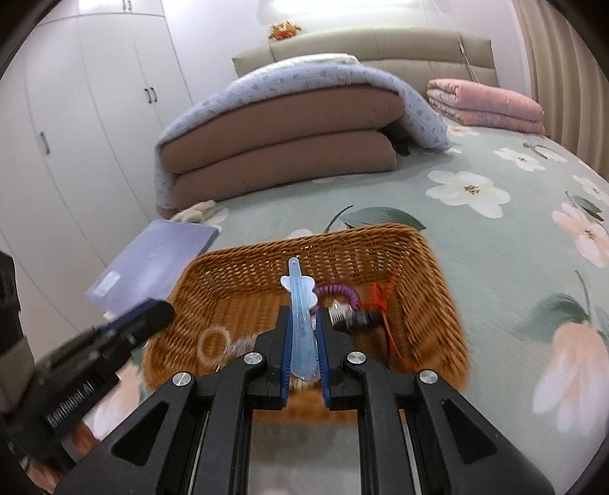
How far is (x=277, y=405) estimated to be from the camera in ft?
0.22

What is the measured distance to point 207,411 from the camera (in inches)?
2.51

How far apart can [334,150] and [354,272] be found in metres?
0.34

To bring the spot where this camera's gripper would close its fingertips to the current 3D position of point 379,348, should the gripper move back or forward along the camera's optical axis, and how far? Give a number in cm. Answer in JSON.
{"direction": "forward", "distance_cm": 6.7}

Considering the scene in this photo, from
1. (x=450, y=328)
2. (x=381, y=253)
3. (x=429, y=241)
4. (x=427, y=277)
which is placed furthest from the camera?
(x=429, y=241)

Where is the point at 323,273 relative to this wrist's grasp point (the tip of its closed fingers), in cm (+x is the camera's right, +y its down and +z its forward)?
(2.2, -1.4, 14.1)

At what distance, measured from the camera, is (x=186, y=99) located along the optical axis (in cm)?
142.0

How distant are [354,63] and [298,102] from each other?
2.123ft

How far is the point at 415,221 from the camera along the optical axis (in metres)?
0.34

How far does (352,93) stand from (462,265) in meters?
0.42

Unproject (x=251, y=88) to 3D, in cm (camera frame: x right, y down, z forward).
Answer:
(-11.7, -37.3, 42.4)

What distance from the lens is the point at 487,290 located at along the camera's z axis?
0.21m

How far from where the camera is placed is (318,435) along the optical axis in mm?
158

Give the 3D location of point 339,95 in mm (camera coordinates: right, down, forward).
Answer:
(80, -353, 430)

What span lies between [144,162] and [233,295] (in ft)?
4.35

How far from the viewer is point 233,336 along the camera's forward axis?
24.2 cm

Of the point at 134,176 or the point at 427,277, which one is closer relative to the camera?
the point at 427,277

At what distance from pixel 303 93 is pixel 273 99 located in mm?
70

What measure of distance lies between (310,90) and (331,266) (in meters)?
0.42

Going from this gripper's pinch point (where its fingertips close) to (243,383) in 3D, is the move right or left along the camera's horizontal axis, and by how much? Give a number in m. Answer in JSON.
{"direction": "left", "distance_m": 0.021}

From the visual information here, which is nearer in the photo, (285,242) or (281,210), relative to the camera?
(285,242)

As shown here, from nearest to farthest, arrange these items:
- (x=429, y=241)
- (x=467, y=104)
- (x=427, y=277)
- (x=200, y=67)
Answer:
(x=427, y=277) → (x=429, y=241) → (x=467, y=104) → (x=200, y=67)

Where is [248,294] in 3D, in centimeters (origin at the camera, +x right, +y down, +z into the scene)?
(-7.0, 5.3, 29.2)

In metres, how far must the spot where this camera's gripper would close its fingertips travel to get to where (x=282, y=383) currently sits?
0.06

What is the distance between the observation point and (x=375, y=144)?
478mm

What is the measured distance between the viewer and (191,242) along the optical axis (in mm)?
415

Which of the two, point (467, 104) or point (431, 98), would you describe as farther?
point (431, 98)
